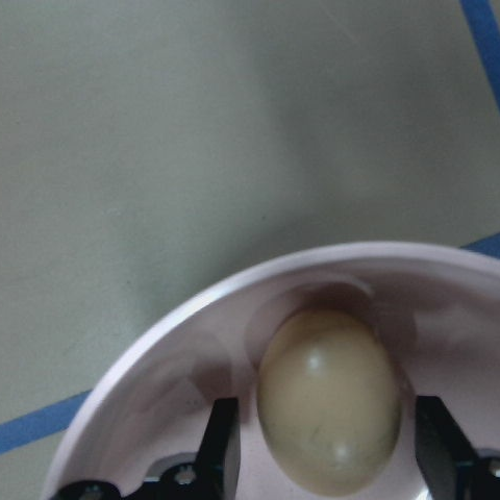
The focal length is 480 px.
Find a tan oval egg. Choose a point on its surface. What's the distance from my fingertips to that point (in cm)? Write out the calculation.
Where the fingertips would meet: at (325, 425), depth ≈ 16.0 cm
Tan oval egg: at (328, 405), depth ≈ 13.9 cm
Ahead = object depth − fingertip depth = 13.9 − 16.0 = -2.1 cm
Right of the fingertips ≈ -0.1 cm
Down from the fingertips ≈ -1.3 cm
Straight-line distance = √(ahead² + right² + down²) = √((-2.1)² + (-0.1)² + (-1.3)²) = 2.5 cm
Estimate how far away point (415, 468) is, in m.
0.164
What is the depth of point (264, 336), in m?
0.167
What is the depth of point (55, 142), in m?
0.168
